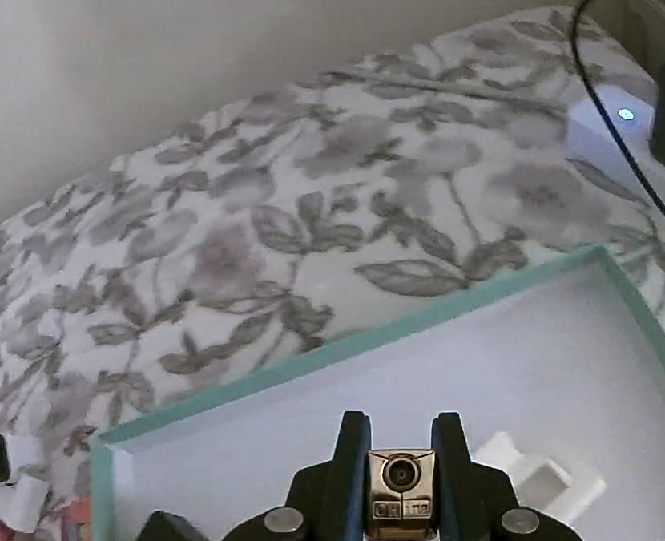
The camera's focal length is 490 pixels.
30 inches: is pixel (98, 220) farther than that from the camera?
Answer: No.
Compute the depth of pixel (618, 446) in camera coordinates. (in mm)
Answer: Approximately 176 millimeters.
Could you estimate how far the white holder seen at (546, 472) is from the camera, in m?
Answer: I'd say 0.161 meters.
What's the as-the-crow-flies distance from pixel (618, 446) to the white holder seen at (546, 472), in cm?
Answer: My estimate is 4.5 centimeters.
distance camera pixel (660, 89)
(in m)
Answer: That's 0.187 meters.
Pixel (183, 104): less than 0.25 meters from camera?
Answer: No.
